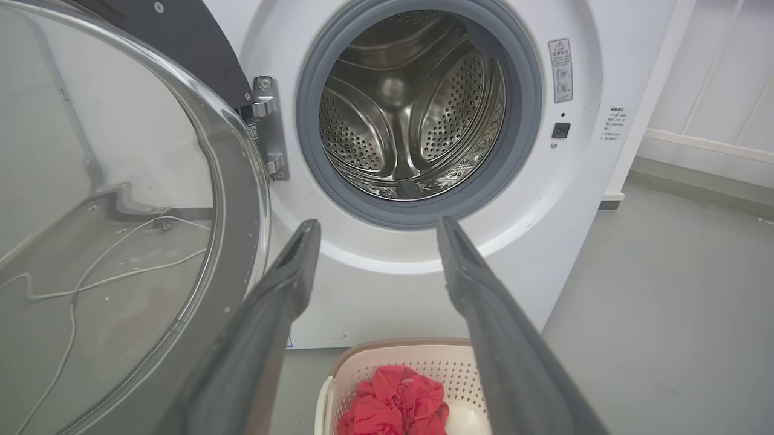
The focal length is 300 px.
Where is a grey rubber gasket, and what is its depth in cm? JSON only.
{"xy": [412, 215], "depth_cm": 49.0}
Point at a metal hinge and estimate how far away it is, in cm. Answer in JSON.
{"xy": [262, 115], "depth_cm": 36.7}
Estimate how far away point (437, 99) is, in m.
0.75
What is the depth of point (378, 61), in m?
0.70
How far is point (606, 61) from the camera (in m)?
0.36
